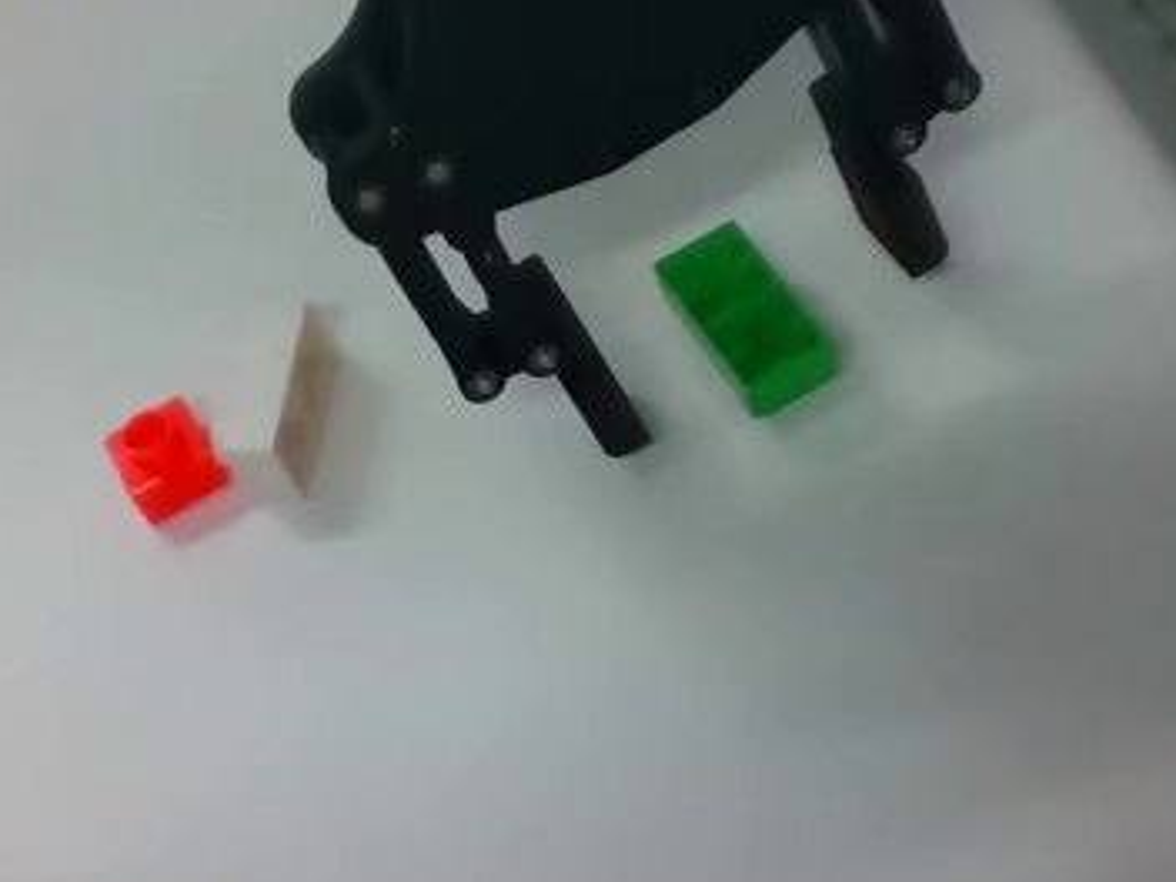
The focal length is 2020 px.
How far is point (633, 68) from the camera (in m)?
0.250
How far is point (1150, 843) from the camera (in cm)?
26.5
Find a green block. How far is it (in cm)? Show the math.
Location: (743, 315)
Edges: (692, 242), (809, 397)
Size in the image = √((809 − 692)² + (397 − 242)²) = 194 px
Real size ≈ 3.2 cm
Depth = focal length × real size ÷ size in the image = 2020 × 3.2 ÷ 194 = 33.3 cm
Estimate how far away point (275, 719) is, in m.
0.312
